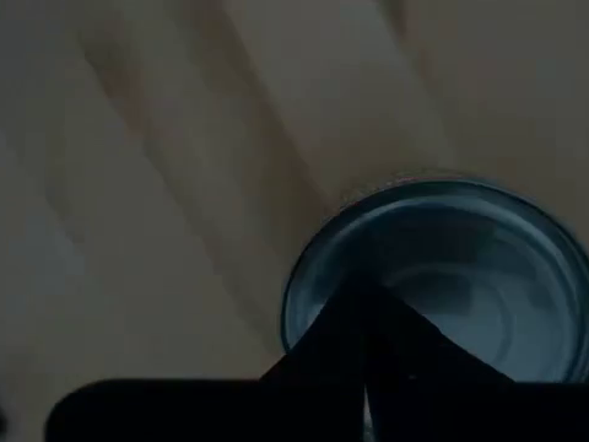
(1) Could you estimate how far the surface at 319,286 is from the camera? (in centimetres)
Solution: That's 9.7cm.
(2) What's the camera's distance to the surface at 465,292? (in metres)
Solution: 0.088m.
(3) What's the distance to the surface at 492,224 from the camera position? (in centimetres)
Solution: That's 8.8cm.
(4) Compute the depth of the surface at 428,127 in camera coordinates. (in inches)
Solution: The camera is 4.4in from the surface at 428,127.
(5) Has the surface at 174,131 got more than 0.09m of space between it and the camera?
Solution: yes
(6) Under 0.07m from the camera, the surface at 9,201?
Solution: no
